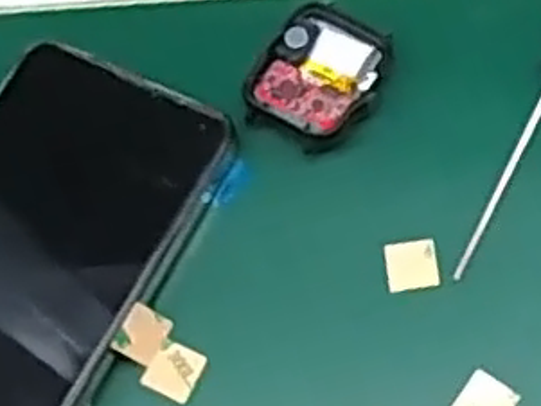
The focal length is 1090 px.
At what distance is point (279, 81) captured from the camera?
0.355m

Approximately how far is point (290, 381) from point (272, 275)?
0.034 m

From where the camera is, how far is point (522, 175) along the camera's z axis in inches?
13.13

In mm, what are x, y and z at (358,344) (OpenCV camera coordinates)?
(26, 42, 325)

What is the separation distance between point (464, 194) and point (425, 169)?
1.5cm

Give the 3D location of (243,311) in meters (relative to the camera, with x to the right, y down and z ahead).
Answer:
(-0.008, 0.033, 0.336)

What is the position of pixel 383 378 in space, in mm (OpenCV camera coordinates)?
(33, 52, 320)

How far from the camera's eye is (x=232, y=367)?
33.1cm

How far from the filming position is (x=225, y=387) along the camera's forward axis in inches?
12.98

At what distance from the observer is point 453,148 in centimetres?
34.1

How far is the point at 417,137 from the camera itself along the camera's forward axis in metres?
0.345

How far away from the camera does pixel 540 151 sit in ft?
1.097

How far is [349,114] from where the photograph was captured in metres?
0.346

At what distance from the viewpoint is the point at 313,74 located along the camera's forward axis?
0.354 metres

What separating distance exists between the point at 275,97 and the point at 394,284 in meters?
0.072
